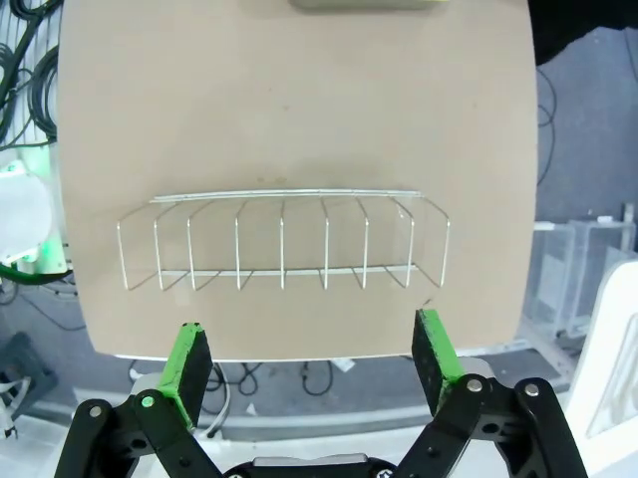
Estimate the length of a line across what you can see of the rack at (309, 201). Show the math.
Physical size ≈ 11.3 cm
Edge pixels: (283, 189), (284, 289)
Apparent size = √((284 - 283)² + (289 - 189)²) = 100 px
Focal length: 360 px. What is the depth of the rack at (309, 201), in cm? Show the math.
Depth = focal length · physical size / apparent size = 360 · 11.3 / 100 = 40.7 cm
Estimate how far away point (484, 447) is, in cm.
131.2
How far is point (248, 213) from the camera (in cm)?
39.1
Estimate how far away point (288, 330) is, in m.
0.429
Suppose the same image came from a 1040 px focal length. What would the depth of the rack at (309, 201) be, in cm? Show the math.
Depth = focal length · physical size / apparent size = 1040 · 11.3 / 100 = 117.5 cm
